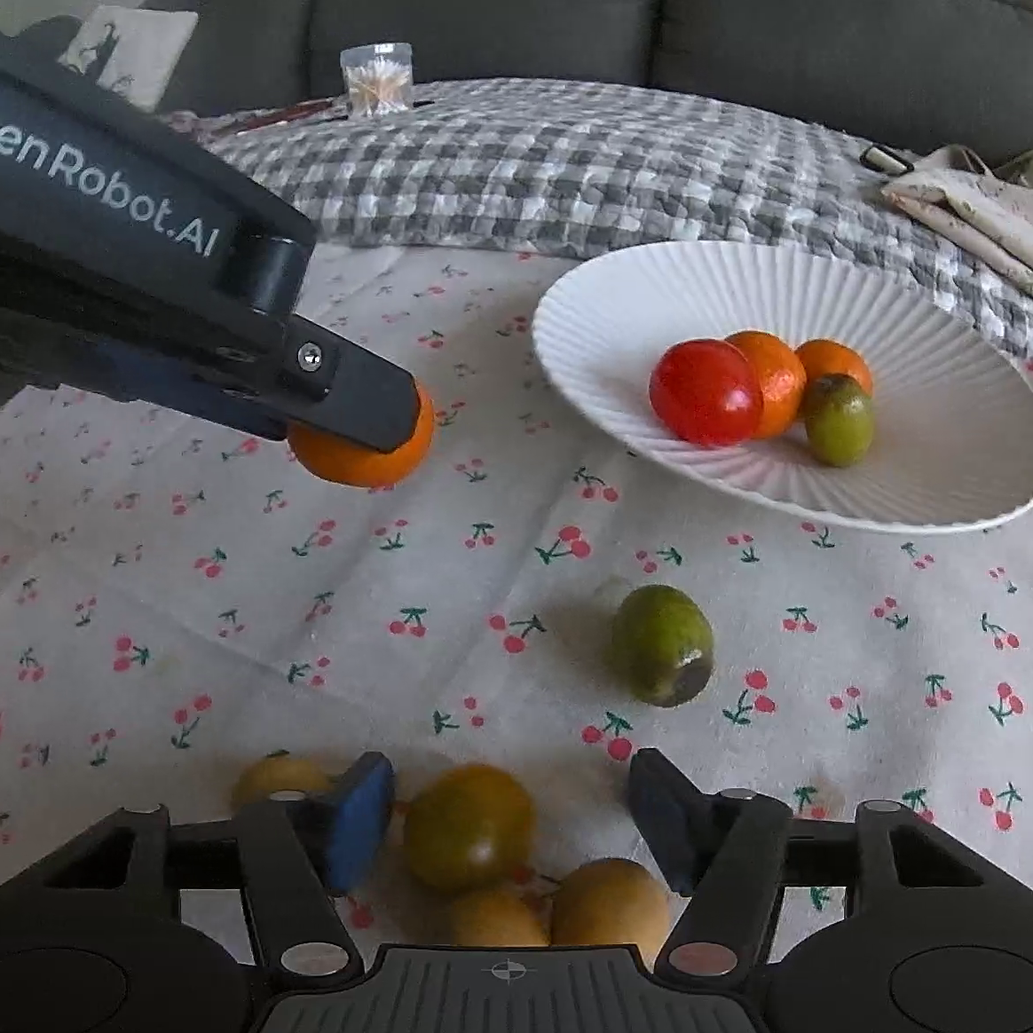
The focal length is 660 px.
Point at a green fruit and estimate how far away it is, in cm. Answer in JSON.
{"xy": [661, 644], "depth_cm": 16.3}
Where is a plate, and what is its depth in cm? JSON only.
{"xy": [597, 287], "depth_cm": 26.2}
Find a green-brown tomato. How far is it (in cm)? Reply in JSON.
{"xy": [468, 826], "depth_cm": 13.5}
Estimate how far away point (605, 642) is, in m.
0.19
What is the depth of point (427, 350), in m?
0.30
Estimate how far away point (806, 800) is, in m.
0.15
